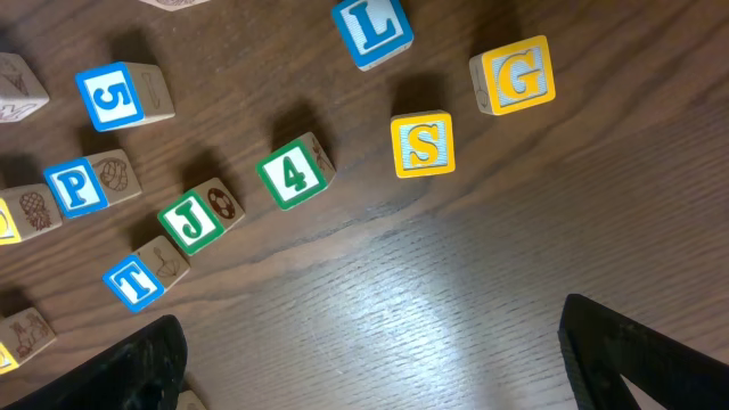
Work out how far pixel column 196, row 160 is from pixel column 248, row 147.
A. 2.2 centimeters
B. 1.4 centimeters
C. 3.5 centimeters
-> C. 3.5 centimeters
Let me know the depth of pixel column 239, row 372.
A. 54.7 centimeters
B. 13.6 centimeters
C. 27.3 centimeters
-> C. 27.3 centimeters
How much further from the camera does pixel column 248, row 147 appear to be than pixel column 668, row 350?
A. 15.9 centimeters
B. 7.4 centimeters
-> A. 15.9 centimeters
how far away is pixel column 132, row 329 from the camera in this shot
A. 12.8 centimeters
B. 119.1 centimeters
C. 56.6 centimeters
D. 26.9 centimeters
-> D. 26.9 centimeters
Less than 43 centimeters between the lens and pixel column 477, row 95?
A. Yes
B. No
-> A. Yes
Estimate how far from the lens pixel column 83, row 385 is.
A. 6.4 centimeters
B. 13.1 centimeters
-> A. 6.4 centimeters
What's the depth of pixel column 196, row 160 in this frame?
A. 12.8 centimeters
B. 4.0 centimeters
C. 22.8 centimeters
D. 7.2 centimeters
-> C. 22.8 centimeters
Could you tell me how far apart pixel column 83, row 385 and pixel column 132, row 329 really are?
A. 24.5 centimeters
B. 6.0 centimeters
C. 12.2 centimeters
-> A. 24.5 centimeters
